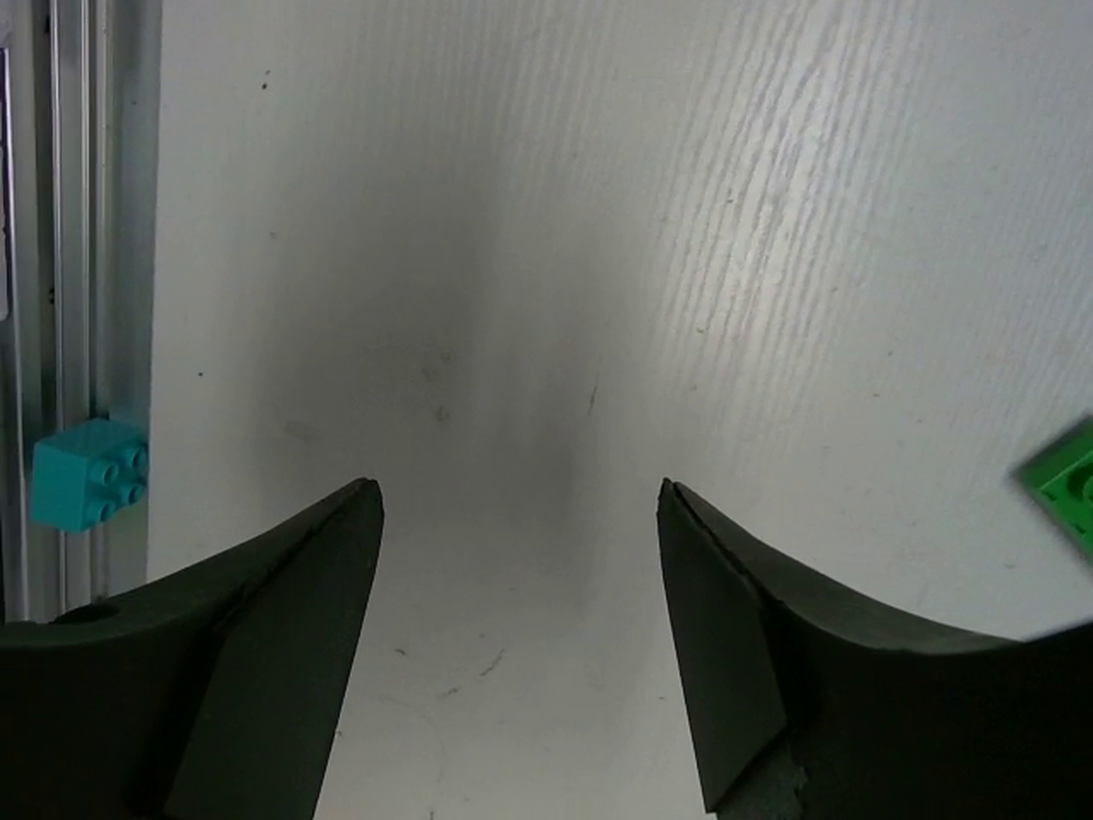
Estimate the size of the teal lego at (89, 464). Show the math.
Actual size ≈ 4.0 cm
Endpoints: (89, 421), (89, 528)
Size in pixels = 528 − 421 = 107 px
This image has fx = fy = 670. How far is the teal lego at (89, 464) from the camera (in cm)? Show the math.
Depth = focal length × actual size ÷ size in pixels = 670 × 4.0 ÷ 107 = 25.0 cm
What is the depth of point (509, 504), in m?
0.242
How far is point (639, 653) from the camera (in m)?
0.256
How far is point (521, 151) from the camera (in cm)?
20.7
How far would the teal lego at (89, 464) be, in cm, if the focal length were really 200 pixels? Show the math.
Depth = focal length × actual size ÷ size in pixels = 200 × 4.0 ÷ 107 = 7.5 cm
